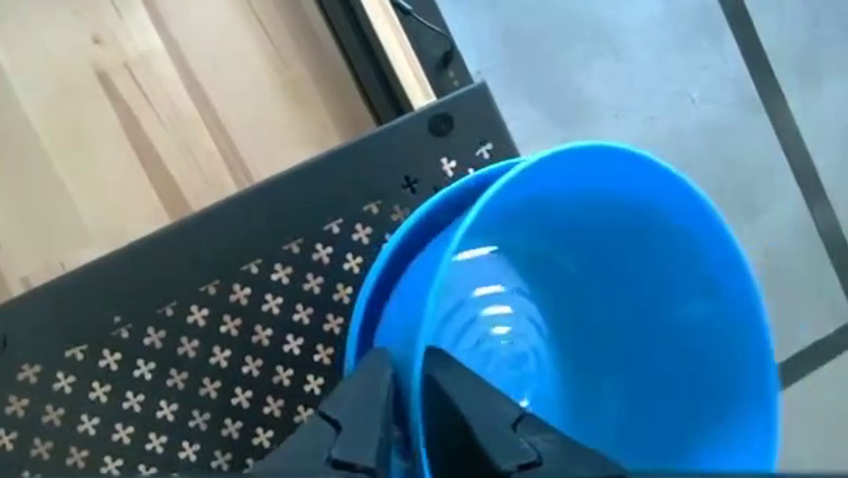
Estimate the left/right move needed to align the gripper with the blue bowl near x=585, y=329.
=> For the blue bowl near x=585, y=329: 6.2 cm to the right.
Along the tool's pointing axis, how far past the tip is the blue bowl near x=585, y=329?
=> Still 5.1 cm.
